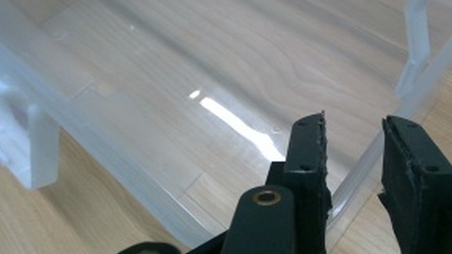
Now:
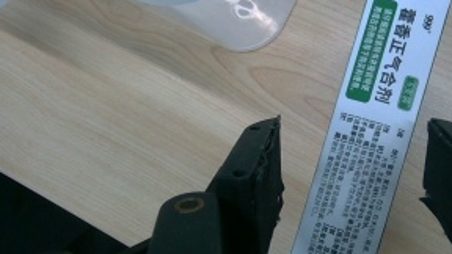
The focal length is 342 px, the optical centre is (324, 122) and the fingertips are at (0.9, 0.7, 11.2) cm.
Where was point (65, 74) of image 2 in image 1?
[64, 246]
